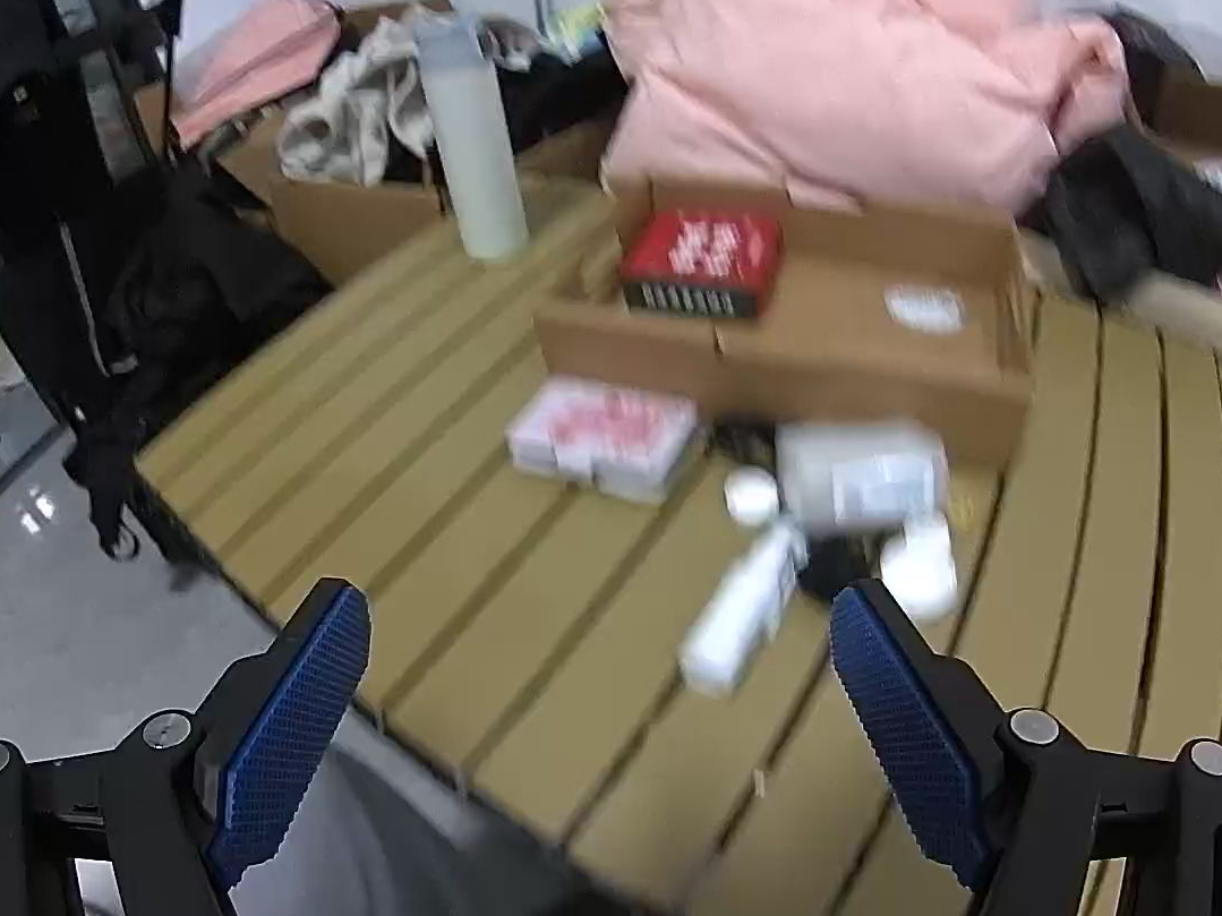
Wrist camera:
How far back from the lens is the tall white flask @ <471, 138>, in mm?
553 millimeters
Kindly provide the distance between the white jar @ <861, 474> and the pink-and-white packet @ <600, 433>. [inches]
6.4 inches
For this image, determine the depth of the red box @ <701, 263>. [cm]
52.0 centimeters
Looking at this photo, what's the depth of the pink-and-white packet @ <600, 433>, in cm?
42.2 centimeters
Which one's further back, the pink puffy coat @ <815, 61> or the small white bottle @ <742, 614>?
the pink puffy coat
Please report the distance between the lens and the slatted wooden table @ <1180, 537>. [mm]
309 millimeters
